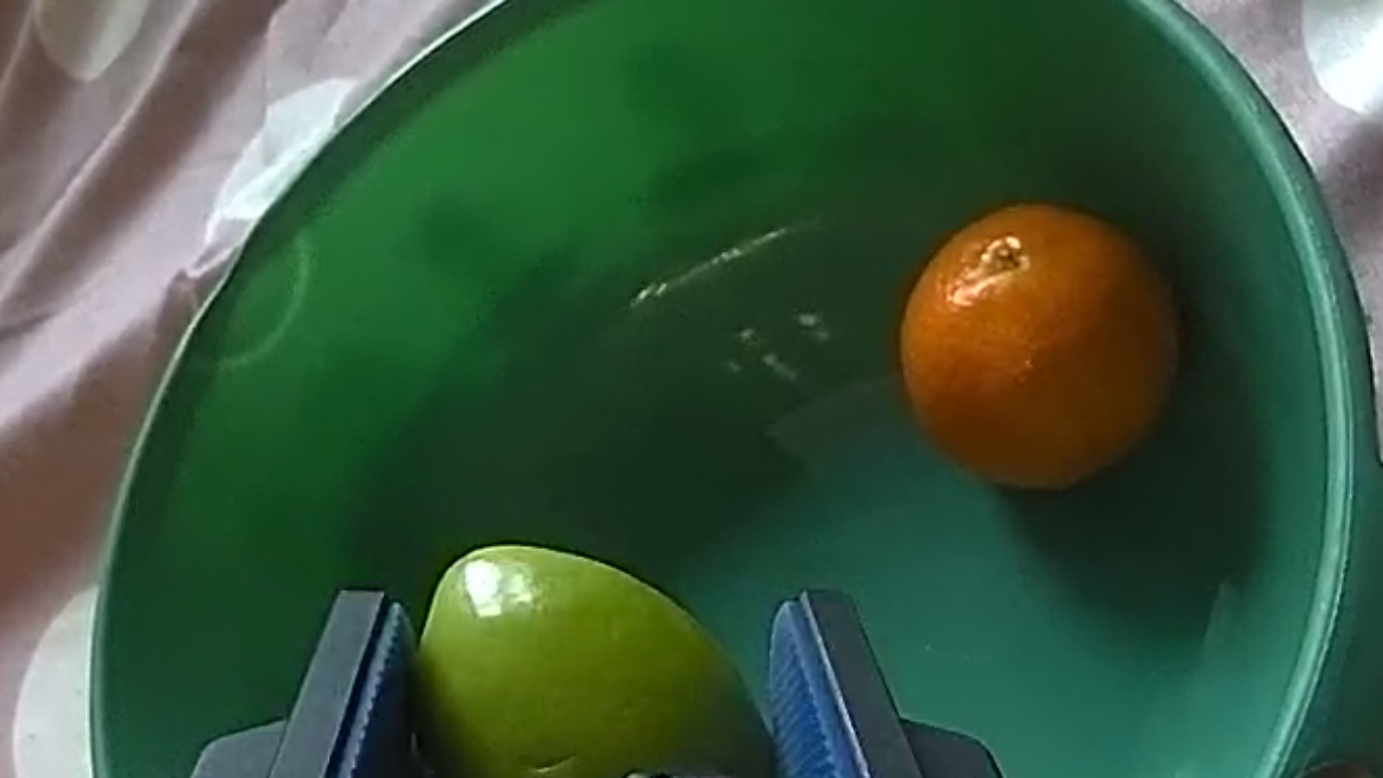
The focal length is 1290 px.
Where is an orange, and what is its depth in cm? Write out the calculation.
Pixel: (1039, 349)
Edges: (936, 448), (1138, 246)
Size in the image = sqrt((1138 - 936)^2 + (448 - 246)^2) = 286 px
True size ≈ 4.5 cm
Depth = focal length * true size / size in the image = 1290 * 4.5 / 286 = 20.3 cm
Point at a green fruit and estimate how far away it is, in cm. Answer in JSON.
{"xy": [576, 701], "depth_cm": 11.2}
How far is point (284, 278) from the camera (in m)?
0.248
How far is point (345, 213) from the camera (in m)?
0.250
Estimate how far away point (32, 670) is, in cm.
35.6
